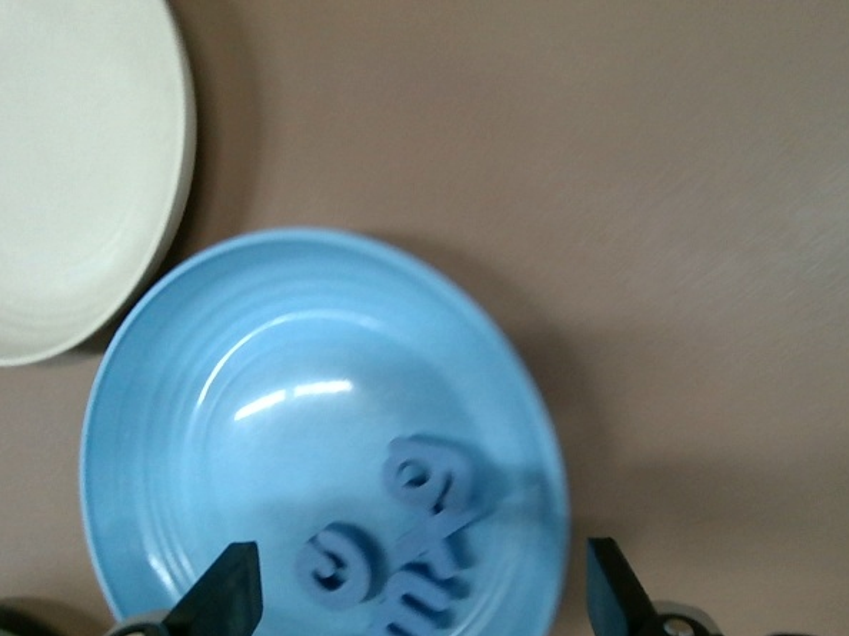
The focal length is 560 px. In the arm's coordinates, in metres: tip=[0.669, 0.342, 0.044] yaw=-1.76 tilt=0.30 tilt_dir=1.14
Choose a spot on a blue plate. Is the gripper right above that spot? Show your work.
Blue plate: at (257, 373)
Where the gripper would land: (461, 503)
Offset right in the picture ≈ -0.088 m
Offset up in the picture ≈ 0.045 m
Picture right, in the arm's axes = (cos(yaw), sin(yaw)) = (cos(-1.76), sin(-1.76)) = (-0.188, -0.982)
Picture up, in the arm's axes = (-sin(yaw), cos(yaw)) = (0.982, -0.188)
Move = offset right · picture right + offset up · picture up = -0.088 · (-0.188, -0.982) + 0.045 · (0.982, -0.188) = (0.061, 0.078) m
Goal = tip + move = (0.669, 0.342) + (0.061, 0.078) = (0.730, 0.420) m
Distance to move = √(0.061² + 0.078²) = 0.099 m
Lined up (within 0.02 m)? 0.099 ≥ 0.02, so no
